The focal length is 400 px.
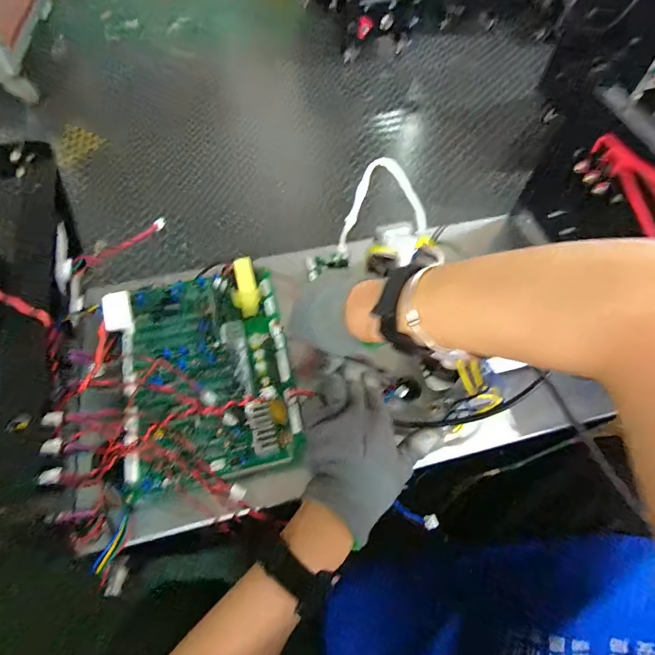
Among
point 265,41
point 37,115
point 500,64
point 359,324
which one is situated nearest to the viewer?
point 359,324

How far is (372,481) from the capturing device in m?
0.34

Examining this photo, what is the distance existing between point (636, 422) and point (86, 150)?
1.57 m

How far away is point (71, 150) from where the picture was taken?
128.1 cm

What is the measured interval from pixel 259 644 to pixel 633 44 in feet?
4.81

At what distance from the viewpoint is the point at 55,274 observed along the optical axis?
0.36 m

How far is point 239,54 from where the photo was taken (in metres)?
1.93

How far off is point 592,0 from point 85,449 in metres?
1.59

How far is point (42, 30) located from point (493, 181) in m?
1.75

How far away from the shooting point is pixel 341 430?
13.78 inches

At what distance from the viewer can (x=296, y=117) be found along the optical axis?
1.50 metres

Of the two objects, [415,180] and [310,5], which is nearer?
[415,180]

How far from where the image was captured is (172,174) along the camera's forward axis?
3.983 ft

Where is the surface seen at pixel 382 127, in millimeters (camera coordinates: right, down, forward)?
(189, -691, 1385)

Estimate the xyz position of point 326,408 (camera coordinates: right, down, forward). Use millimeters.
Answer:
(-1, 77, 374)

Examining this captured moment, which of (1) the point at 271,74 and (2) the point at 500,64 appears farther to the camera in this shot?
(1) the point at 271,74

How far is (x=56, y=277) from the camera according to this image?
1.182 ft

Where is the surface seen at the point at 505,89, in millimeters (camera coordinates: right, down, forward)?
(691, -922, 1555)

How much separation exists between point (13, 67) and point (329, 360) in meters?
1.58

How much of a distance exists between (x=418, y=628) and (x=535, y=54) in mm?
2100

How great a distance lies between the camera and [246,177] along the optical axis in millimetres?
1259

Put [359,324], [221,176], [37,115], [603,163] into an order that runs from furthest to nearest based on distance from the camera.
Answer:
[37,115] > [221,176] > [603,163] > [359,324]

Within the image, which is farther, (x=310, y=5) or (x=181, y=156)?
(x=310, y=5)
